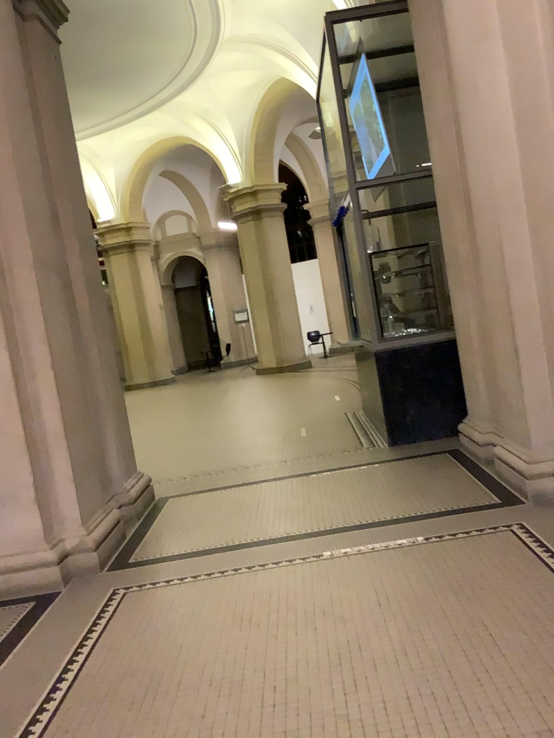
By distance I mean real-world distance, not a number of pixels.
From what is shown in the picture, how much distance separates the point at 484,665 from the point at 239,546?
6.83 feet

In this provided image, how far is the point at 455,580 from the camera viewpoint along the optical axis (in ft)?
11.2

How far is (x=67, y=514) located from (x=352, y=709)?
260cm

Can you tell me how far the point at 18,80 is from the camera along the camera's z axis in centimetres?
473

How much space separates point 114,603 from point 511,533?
86.9 inches

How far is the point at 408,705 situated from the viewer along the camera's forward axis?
2.45 meters

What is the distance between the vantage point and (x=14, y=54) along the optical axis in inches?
186

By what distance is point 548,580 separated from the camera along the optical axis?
3.25 m

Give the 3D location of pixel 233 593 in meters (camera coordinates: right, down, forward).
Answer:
(-0.23, 1.18, 3.74)

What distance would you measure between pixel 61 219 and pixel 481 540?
3.50 metres

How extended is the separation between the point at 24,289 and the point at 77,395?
86cm

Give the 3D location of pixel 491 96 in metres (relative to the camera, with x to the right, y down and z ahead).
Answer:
(1.33, -1.69, 4.32)

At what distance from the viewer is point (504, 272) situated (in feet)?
14.6

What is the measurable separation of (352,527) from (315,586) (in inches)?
34.9

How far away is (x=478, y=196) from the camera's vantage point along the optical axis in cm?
461

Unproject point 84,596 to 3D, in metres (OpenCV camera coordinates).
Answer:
(-1.09, 1.29, 4.04)

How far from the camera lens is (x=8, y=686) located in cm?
312

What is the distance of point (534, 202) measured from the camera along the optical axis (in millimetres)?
4259
